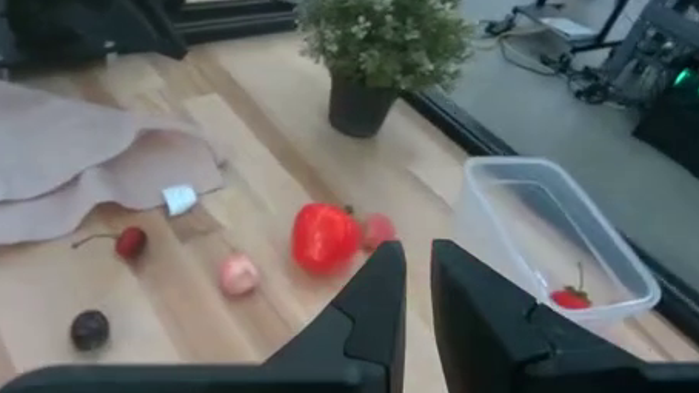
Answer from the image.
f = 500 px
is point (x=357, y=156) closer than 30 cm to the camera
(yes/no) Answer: no
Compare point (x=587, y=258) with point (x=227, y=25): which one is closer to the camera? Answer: point (x=587, y=258)
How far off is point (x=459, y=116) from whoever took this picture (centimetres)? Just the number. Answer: 64.8
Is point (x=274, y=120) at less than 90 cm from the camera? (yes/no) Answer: yes
